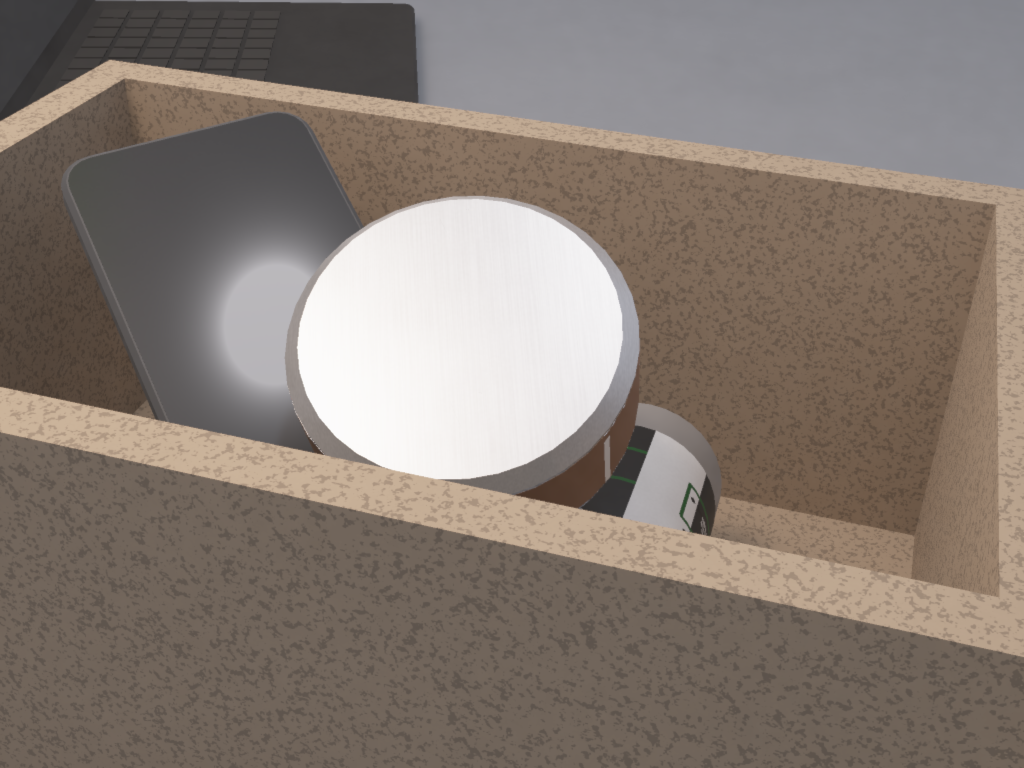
Q1. please estimate depth for the can near <470, 350>
In metres, please.
A1. Approx. 0.311 meters

Q2. what is distance between the spot at <590, 502> and the can near <470, 350>
In metres, please.
A2. Approx. 0.059 meters

Q3. Pick the nearer of the spot at <803, 515> and the spot at <386, 671>.
A3. The spot at <386, 671>

